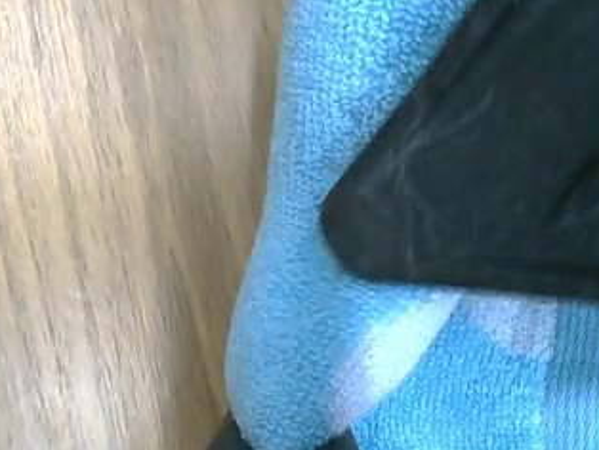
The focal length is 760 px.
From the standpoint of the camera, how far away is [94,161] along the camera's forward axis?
147 millimetres

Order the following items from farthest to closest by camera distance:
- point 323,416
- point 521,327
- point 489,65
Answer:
point 521,327, point 323,416, point 489,65

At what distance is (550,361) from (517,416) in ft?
0.04

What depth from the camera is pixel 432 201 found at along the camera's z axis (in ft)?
0.33

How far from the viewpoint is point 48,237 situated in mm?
147

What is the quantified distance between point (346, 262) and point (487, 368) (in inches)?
1.94

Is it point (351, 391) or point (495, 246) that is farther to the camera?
point (351, 391)

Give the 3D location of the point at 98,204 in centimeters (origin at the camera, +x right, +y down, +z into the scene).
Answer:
(-3.9, -0.4, 14.8)

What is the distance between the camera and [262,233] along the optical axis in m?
0.13

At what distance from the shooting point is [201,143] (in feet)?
0.49

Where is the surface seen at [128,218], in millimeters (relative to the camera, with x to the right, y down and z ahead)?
(-33, -1, 148)

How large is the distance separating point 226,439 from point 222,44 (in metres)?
0.07

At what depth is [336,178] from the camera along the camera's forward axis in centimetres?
11.6

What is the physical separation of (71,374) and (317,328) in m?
0.06

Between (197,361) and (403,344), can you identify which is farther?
(197,361)

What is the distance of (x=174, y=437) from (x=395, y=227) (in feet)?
0.24

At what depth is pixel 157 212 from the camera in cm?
14.8

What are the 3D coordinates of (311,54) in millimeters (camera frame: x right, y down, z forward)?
(2, -26, 119)

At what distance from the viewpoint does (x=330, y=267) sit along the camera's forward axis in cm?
11.9

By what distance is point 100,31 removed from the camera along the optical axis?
14.5cm

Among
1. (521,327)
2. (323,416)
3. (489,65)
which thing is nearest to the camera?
(489,65)

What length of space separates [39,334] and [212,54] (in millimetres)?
64

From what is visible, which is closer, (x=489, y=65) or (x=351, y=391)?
(x=489, y=65)
